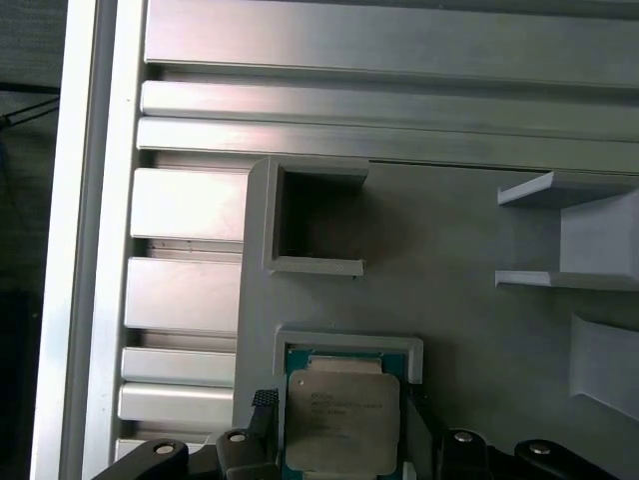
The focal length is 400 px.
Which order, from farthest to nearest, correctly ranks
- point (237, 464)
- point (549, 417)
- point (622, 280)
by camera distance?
1. point (549, 417)
2. point (622, 280)
3. point (237, 464)

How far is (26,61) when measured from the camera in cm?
108.4

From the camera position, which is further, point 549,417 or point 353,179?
point 549,417

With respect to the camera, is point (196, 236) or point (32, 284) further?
point (32, 284)

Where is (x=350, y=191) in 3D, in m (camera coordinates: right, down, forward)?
(0.014, -0.022, 0.163)

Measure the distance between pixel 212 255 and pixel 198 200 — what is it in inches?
0.99

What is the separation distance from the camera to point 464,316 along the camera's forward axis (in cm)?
16.6

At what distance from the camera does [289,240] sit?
0.154 meters

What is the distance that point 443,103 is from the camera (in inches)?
7.00

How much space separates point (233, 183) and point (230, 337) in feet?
0.223

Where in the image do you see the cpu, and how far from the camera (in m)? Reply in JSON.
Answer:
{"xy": [342, 420], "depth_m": 0.146}

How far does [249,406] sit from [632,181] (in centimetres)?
16.2

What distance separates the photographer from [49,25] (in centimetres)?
108.9

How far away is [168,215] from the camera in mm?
176

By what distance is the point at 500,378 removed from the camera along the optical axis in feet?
0.542

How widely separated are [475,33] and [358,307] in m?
0.135

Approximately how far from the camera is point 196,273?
0.175 metres

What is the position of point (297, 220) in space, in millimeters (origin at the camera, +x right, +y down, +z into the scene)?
(-9, -10, 168)
